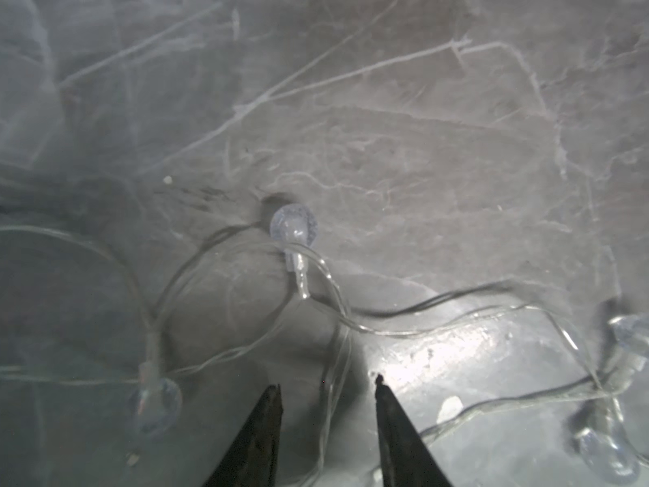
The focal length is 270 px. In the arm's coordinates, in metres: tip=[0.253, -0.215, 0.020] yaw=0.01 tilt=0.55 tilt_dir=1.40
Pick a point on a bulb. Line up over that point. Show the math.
Bulb: at (643, 332)
Where the gripper would land: (330, 390)
Gap right in the picture: about 0.136 m
Gap up in the picture: about 0.017 m
Picture right, in the arm's axes = (cos(yaw), sin(yaw)) = (cos(0.01), sin(0.01)) = (1.000, 0.010)
Picture up, in the arm's axes = (-sin(yaw), cos(yaw)) = (-0.010, 1.000)
Move = gap right * picture right + gap up * picture up = 0.136 * (1.000, 0.010) + 0.017 * (-0.010, 1.000) = (0.136, 0.018) m
Target = tip + move = (0.253, -0.215) + (0.136, 0.018) = (0.389, -0.197) m
Length of the move = sqrt(0.136^2 + 0.018^2) = 0.137 m
Already lined up (within 0.02 m)? 0.137 >= 0.02, so no
